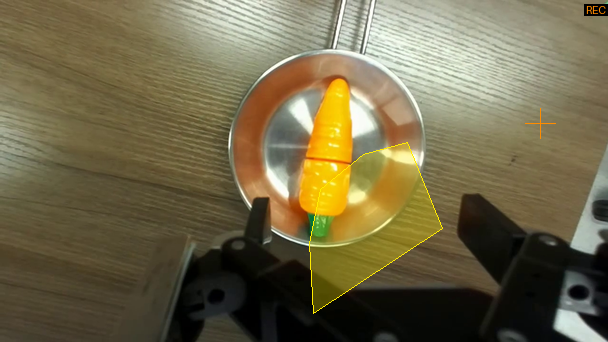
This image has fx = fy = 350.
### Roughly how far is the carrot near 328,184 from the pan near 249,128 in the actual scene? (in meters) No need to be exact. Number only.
0.07

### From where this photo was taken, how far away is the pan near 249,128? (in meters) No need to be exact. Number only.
0.25

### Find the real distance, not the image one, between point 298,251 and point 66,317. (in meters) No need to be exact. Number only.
0.19

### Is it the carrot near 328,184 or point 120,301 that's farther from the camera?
point 120,301

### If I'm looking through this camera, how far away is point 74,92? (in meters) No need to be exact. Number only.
0.26

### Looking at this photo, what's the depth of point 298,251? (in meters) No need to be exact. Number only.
0.28

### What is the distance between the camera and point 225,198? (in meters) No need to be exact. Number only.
0.28

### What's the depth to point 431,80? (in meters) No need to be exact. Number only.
0.27

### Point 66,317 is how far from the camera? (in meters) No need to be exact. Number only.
0.28

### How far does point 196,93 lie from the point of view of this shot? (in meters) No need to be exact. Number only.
0.26

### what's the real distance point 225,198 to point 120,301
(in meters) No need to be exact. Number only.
0.12

